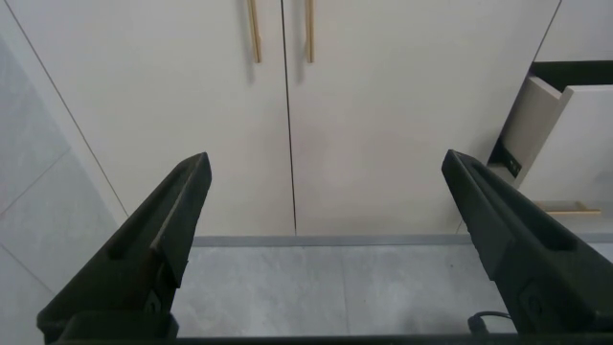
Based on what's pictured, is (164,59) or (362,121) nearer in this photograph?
(164,59)

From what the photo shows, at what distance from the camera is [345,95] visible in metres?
0.550

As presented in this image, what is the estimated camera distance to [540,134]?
0.530 m

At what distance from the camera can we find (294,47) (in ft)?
1.622

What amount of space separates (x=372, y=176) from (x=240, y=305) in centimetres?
46.7

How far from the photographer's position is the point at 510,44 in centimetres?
49.3

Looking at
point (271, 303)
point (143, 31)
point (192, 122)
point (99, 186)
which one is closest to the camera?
point (143, 31)

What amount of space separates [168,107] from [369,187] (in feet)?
1.421

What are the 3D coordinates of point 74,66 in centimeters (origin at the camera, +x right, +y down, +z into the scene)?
(-37.6, -17.7, 51.4)

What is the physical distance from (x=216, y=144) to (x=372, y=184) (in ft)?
1.105

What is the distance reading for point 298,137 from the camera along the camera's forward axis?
610mm

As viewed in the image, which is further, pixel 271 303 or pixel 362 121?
pixel 271 303

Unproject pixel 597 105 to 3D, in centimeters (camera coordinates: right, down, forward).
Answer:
(42.0, -9.9, 45.1)

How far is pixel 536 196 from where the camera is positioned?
57.7 centimetres

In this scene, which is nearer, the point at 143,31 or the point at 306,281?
the point at 143,31

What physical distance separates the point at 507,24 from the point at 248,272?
785 millimetres

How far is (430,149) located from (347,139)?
17.1 centimetres

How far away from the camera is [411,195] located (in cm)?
71.3

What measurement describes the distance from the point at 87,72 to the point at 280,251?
24.53 inches

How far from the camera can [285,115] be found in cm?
57.6

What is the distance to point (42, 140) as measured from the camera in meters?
0.558

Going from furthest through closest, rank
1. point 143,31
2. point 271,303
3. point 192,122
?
point 271,303
point 192,122
point 143,31

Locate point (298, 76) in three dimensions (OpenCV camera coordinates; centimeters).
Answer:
(-1.1, -16.5, 52.6)
